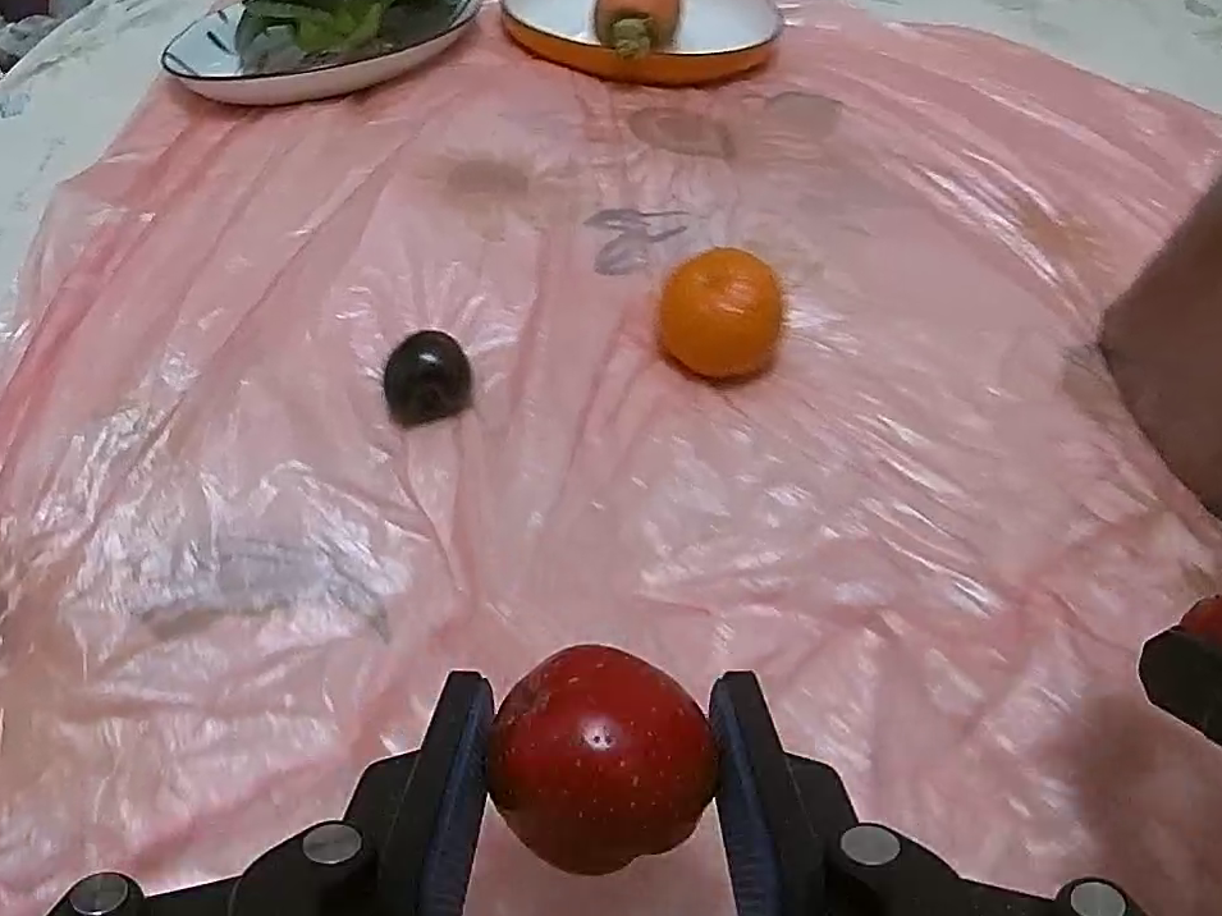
If the box drawn around the orange seen at (719, 312) is expanded until it covers the dark plum too, which vertical edge of the box stays where it was, the right or left one? right
Which way would a fan aimed from the orange seen at (719, 312) at the dark plum push the air, right or left as seen by the camera? left
